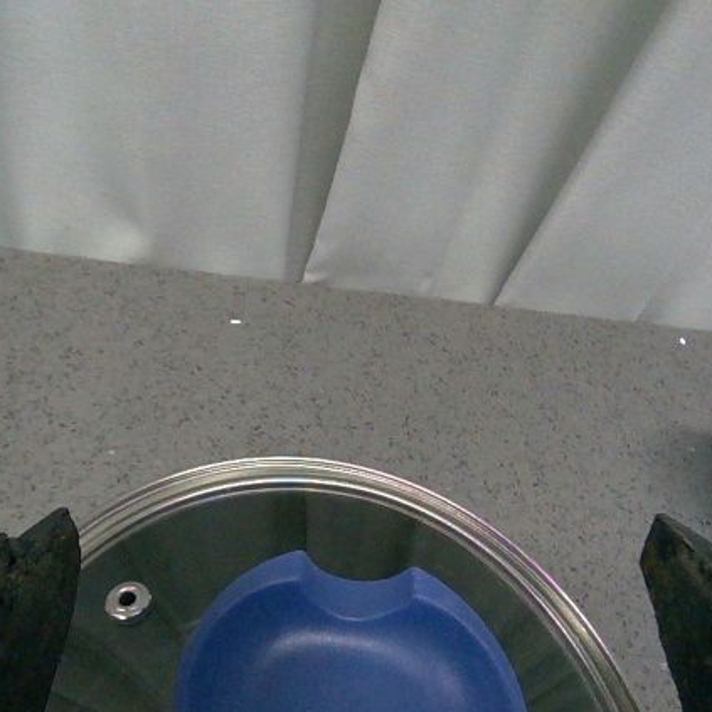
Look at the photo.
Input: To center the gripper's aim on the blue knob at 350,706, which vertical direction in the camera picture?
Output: down
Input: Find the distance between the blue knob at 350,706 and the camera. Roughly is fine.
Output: 4 inches
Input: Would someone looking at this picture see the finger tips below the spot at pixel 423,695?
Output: no
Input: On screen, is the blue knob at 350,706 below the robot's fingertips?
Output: yes
